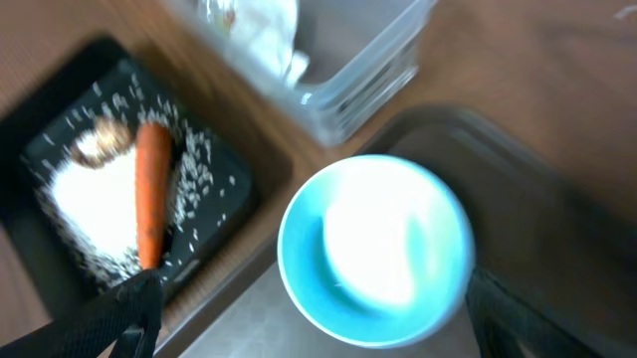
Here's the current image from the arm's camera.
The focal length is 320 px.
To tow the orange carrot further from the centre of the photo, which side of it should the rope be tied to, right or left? left
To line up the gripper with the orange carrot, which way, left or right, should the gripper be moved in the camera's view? left
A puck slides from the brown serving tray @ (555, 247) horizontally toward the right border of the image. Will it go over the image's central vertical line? no
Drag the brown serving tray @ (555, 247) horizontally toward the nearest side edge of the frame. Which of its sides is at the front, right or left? right
